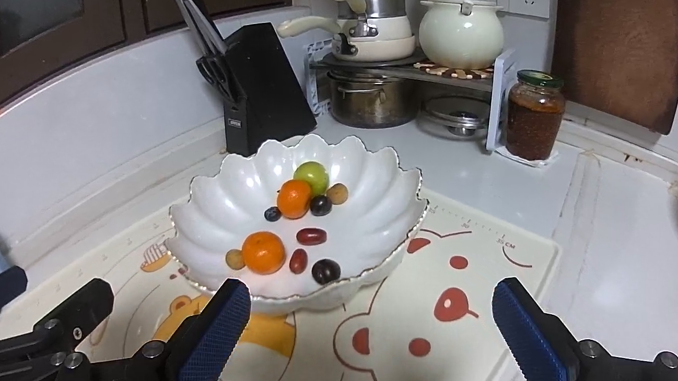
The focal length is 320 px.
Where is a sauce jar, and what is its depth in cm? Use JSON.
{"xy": [535, 115], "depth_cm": 46.7}
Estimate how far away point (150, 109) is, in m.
0.459
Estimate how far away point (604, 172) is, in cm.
48.1
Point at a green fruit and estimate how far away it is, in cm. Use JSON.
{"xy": [310, 171], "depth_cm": 40.8}
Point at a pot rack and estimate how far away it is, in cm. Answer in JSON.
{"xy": [408, 60], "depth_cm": 58.4}
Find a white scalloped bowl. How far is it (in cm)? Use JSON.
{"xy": [215, 196], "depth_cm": 38.4}
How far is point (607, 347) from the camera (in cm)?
22.2
